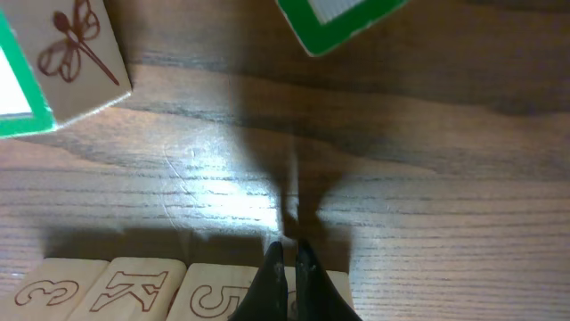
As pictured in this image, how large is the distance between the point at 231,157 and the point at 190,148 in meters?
0.013

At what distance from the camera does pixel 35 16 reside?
0.055 m

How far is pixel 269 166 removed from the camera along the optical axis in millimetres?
93

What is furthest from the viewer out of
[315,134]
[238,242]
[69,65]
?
[238,242]

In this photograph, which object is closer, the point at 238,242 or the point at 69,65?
the point at 69,65

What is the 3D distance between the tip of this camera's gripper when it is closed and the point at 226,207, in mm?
27

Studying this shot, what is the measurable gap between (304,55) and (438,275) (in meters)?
0.096

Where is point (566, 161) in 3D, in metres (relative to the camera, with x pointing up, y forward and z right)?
(-0.001, 0.087, 0.086)

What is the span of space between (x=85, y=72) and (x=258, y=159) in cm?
5.0

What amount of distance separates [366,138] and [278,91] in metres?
0.030

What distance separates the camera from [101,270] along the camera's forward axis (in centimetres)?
11.0

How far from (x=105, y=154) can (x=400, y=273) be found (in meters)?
0.114

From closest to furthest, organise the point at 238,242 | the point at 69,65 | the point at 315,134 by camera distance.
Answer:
1. the point at 69,65
2. the point at 315,134
3. the point at 238,242

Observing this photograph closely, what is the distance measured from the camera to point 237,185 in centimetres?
9.7

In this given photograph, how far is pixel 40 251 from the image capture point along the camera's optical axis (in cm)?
11.6

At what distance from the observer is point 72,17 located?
0.210 ft

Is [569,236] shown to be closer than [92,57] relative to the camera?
No

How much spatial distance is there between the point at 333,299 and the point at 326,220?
42 mm

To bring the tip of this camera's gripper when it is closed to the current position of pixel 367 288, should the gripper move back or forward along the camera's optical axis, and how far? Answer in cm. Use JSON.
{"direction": "forward", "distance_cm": 2.0}

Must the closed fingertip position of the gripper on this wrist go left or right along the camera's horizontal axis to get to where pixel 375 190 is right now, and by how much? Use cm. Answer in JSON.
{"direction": "right", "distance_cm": 3.1}

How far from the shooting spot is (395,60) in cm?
7.7

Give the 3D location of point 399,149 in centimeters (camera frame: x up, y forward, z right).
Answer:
(0.3, 8.8, 3.6)

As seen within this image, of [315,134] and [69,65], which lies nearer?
[69,65]

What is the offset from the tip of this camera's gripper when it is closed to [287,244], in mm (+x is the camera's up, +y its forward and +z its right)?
(3, 12, 2)

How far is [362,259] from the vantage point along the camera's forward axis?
0.354 ft

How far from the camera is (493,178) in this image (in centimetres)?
9.1

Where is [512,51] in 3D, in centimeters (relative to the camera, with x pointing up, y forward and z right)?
(2.8, 7.4, 6.0)
